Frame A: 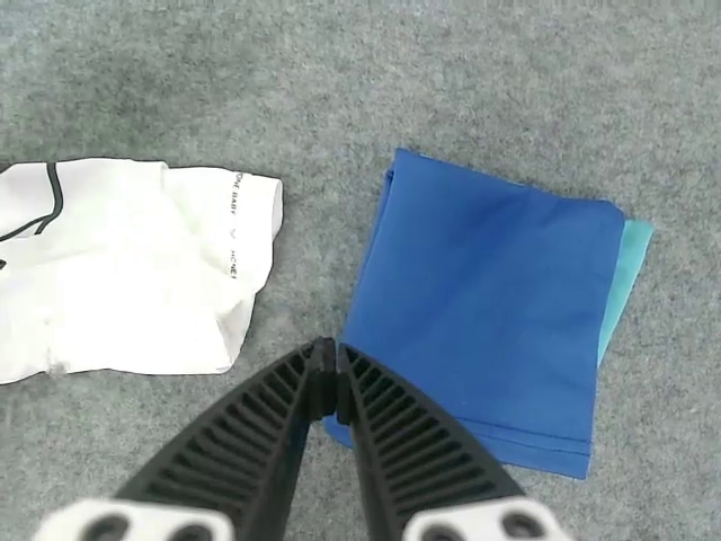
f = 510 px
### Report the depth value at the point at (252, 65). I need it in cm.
32.2 cm

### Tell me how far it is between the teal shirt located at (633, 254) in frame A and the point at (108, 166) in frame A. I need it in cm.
31.8 cm

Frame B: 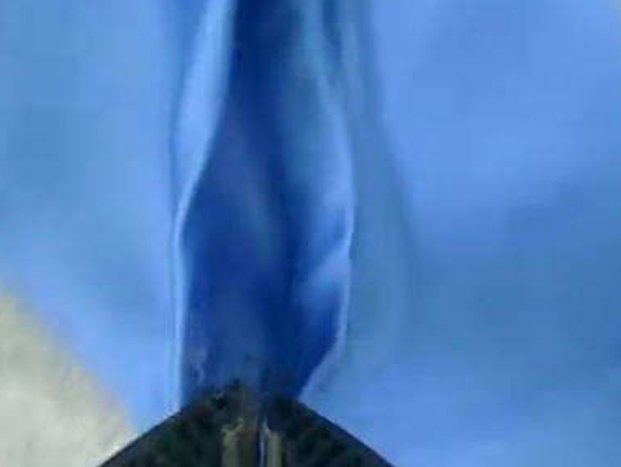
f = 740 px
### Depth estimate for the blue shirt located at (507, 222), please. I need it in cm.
15.1 cm

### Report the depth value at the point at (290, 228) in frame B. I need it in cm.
14.5 cm

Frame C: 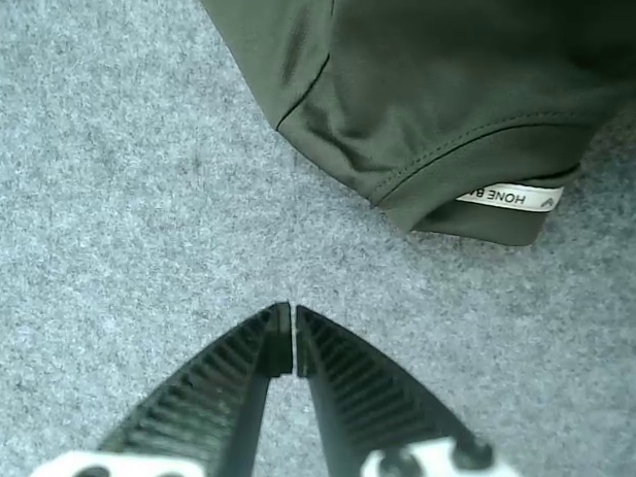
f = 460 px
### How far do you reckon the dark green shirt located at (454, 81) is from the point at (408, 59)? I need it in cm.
1.9 cm

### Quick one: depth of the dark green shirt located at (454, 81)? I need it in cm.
17.4 cm

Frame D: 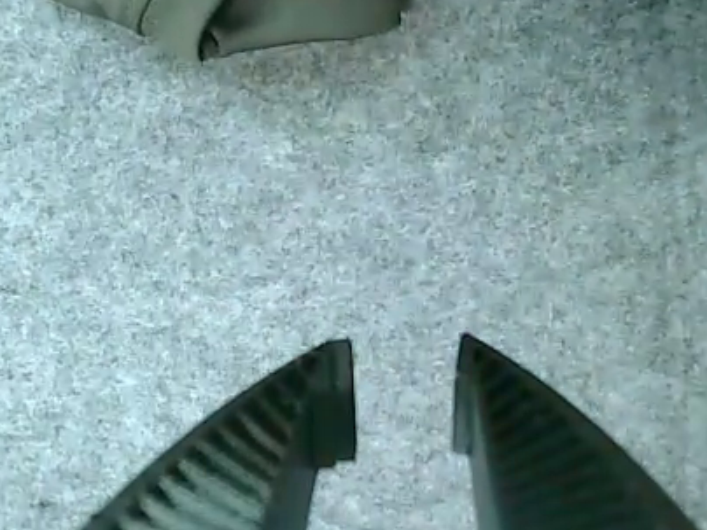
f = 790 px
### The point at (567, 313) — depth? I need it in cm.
22.5 cm

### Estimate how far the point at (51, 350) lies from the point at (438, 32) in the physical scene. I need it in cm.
17.2 cm

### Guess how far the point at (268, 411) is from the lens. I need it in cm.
11.5 cm

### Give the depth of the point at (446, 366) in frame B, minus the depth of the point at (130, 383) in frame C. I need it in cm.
-10.6 cm

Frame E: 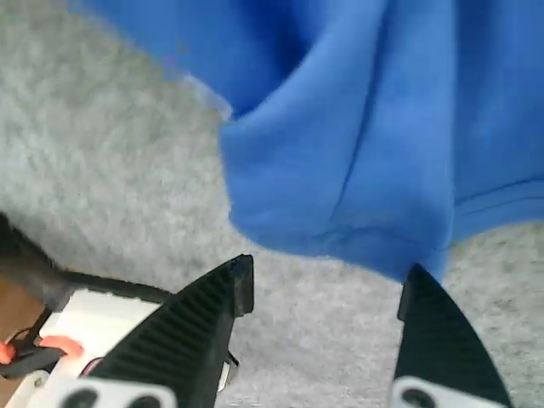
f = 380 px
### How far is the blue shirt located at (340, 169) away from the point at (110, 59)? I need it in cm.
8.1 cm

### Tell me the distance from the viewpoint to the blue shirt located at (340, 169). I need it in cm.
12.9 cm

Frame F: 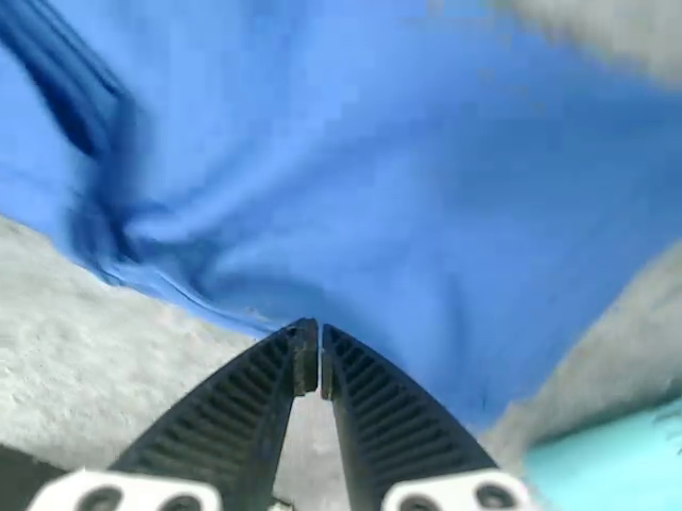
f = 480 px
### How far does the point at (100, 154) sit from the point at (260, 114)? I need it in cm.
6.1 cm

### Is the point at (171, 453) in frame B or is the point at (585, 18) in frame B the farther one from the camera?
the point at (585, 18) in frame B

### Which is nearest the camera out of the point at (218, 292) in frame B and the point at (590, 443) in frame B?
the point at (218, 292) in frame B

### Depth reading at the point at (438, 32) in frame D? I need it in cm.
21.4 cm

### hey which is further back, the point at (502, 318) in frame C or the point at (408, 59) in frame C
the point at (502, 318) in frame C

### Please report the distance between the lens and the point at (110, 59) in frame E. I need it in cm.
12.0 cm

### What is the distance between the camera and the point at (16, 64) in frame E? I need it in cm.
12.7 cm

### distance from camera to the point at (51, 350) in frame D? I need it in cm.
28.3 cm

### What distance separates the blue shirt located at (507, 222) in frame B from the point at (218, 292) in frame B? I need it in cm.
6.0 cm

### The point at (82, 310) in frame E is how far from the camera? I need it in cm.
20.0 cm

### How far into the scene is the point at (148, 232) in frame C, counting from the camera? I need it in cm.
24.8 cm

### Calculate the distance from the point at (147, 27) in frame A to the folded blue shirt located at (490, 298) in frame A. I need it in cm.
26.5 cm

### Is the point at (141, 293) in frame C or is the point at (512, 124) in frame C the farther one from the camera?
the point at (141, 293) in frame C

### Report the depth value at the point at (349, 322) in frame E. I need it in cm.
18.8 cm

